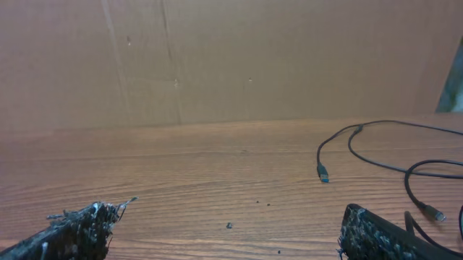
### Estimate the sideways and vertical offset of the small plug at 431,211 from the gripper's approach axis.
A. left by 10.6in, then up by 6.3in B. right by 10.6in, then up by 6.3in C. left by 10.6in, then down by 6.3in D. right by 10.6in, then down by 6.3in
D

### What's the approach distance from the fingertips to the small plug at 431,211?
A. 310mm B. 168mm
B

